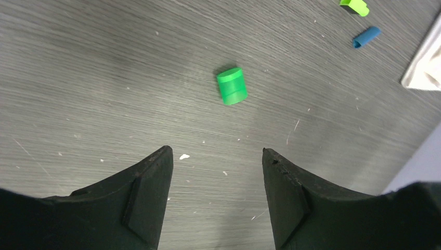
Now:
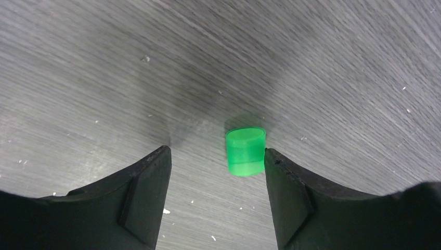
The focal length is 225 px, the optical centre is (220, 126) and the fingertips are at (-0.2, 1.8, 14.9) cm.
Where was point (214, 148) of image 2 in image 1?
[210, 91]
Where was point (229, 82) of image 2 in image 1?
[210, 39]
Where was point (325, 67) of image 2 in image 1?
[265, 16]
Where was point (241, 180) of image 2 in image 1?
[233, 114]
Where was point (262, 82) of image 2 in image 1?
[230, 35]
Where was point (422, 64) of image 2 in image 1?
[319, 3]
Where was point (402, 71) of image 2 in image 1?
[310, 10]
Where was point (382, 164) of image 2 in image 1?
[320, 79]
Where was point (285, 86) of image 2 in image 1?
[245, 34]
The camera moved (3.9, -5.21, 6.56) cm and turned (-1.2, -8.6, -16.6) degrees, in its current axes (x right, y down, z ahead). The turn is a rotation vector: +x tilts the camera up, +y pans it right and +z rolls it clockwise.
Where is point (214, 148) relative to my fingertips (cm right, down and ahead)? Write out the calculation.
Same point in image 1: (210, 91)
Lens distortion: small
Corrected for the turn = (210, 91) rotated by (1.2, 8.6, 16.6) degrees = (255, 89)
Shift in y = 89 - 148 = -59 px
Pixels from centre = 89 - 126 = -37 px
Depth = (focal length * move down - pixels from centre * move ahead) / shift = (225 * (-5.21) - (-37) * 6.56) / (-59) = (-1172.25 - (-242.72)) / (-59) = -929.53 / (-59) = 15.8 cm
Right of the camera = (x - centre x) * depth / focal length = (214 - 220) * 15.8 / 225 = -0.4 cm
Down from the camera = (y - centre y) * depth / focal length = (148 - 126) * 15.8 / 225 = 1.5 cm
From the fingertips = (right, down, depth) - fingertips = (-0.4, 1.5, 15.8) - (-0.2, 1.8, 14.9) = (-0.2, -0.3, 0.9) cm
Between the fingers? maybe
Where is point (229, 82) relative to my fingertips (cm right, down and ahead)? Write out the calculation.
Same point in image 1: (210, 39)
Lens distortion: small
Corrected for the turn = (210, 39) rotated by (1.2, 8.6, 16.6) degrees = (270, 38)
Shift in y = 38 - 82 = -44 px
Pixels from centre = 38 - 126 = -88 px
Depth = (focal length * move down - pixels from centre * move ahead) / shift = (225 * (-5.21) - (-88) * 6.56) / (-44) = (-1172.25 - (-577.28)) / (-44) = -594.97 / (-44) = 13.5 cm
Right of the camera = (x - centre x) * depth / focal length = (229 - 220) * 13.5 / 225 = 0.5 cm
Down from the camera = (y - centre y) * depth / focal length = (82 - 126) * 13.5 / 225 = -2.6 cm
From the fingertips = (right, down, depth) - fingertips = (0.5, -2.6, 13.5) - (-0.2, 1.8, 14.9) = (0.7, -4.4, -1.4) cm
Between the fingers? no
